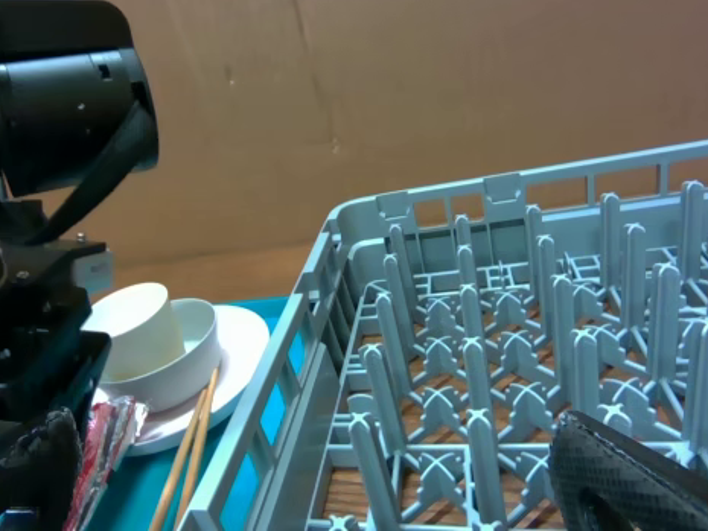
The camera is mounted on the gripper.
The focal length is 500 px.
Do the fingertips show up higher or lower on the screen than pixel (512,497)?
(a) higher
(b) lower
(a)
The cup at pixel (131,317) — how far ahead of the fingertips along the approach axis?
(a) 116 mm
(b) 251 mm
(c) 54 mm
(b)
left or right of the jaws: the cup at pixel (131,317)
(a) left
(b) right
(a)
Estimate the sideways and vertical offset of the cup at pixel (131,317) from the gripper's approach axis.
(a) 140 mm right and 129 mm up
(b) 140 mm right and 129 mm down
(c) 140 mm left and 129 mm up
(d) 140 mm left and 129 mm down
(d)
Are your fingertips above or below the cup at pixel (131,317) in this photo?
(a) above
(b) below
(b)
